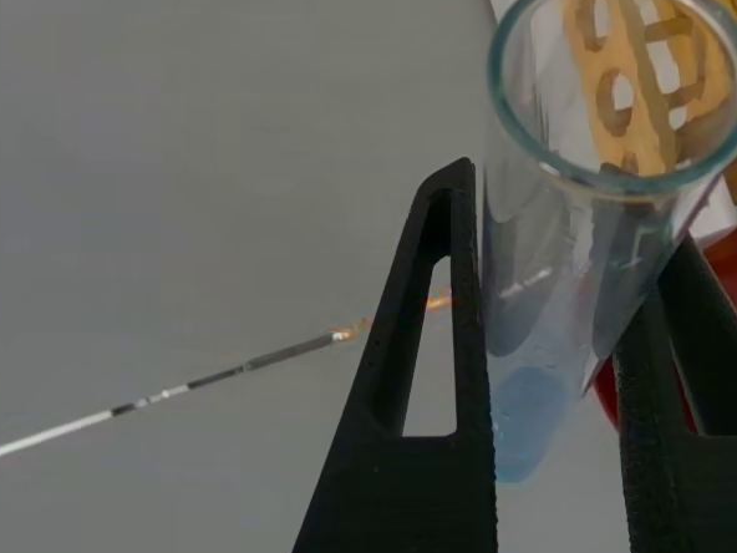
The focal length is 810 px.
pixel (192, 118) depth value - 42.9 centimetres
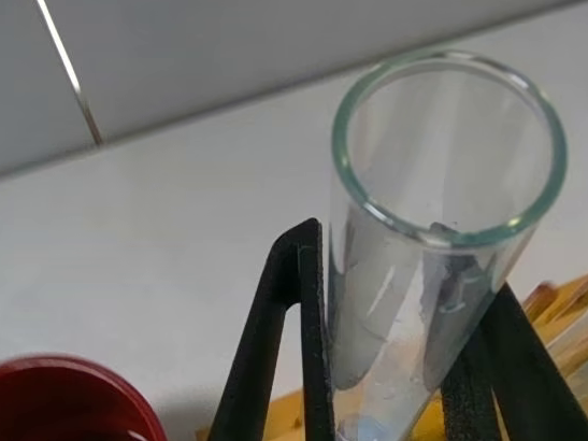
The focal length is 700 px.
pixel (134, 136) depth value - 36.5 centimetres
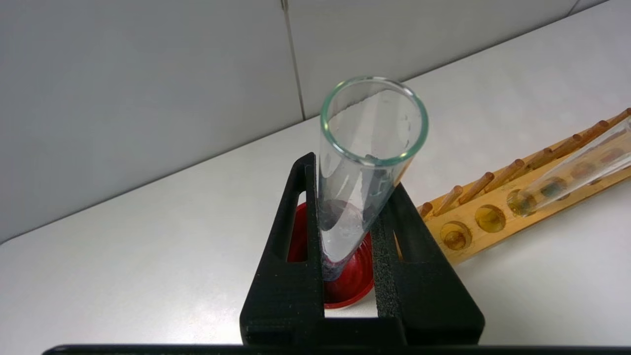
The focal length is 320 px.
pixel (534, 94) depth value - 38.4 centimetres
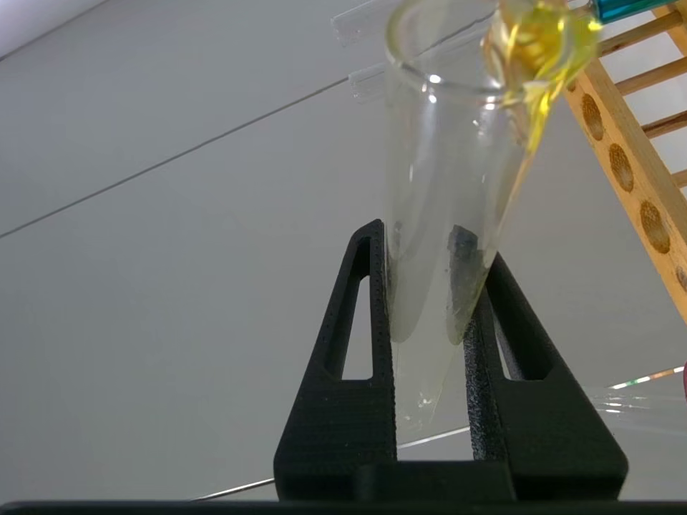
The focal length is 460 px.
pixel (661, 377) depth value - 32.7 centimetres
